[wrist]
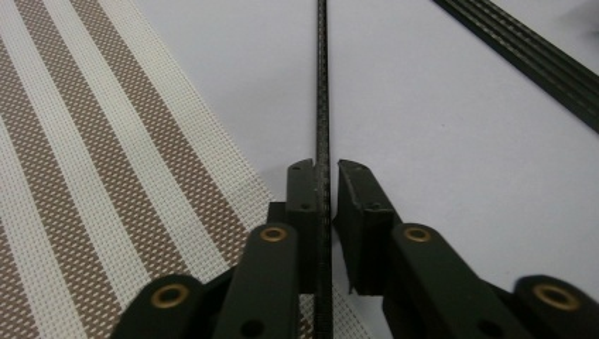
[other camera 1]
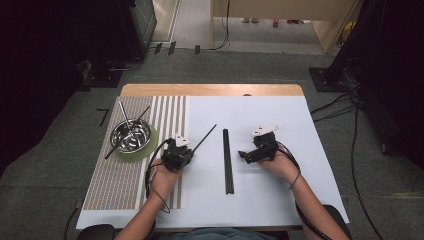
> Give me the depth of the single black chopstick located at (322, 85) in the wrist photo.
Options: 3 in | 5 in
5 in
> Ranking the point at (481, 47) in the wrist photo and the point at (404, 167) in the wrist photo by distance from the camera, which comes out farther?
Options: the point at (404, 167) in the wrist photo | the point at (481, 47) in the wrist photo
the point at (481, 47) in the wrist photo
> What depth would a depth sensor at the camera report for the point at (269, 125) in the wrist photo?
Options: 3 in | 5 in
5 in
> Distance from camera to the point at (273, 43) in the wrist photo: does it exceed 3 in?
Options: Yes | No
Yes
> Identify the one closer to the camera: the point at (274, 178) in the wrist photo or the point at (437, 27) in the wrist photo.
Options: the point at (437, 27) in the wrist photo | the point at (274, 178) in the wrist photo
the point at (274, 178) in the wrist photo
